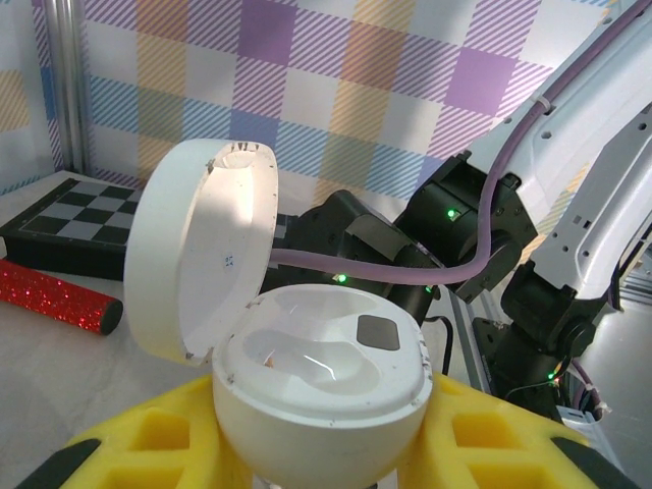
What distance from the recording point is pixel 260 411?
0.064m

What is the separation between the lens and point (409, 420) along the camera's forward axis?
0.067 m

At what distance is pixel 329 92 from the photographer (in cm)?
67.4

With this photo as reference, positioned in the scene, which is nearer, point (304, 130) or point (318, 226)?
point (318, 226)

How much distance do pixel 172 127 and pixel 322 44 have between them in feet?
1.025

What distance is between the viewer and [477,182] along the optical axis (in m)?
0.280

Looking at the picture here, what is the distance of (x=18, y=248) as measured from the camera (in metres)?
0.464

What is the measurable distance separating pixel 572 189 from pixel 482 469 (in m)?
0.740

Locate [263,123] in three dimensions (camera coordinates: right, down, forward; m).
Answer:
(-0.101, -0.218, 0.713)

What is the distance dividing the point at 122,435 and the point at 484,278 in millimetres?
250

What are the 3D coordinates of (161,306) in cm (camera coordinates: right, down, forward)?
(-3.5, 1.3, 8.8)

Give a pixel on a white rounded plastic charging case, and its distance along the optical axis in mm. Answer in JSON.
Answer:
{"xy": [322, 382], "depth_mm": 71}

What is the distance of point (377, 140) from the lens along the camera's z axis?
2.290 feet

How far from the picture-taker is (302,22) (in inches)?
24.87

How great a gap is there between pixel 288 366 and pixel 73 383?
373mm

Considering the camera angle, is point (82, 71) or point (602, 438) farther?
point (82, 71)

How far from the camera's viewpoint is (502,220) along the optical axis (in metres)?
0.262

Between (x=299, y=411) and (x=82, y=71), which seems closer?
(x=299, y=411)
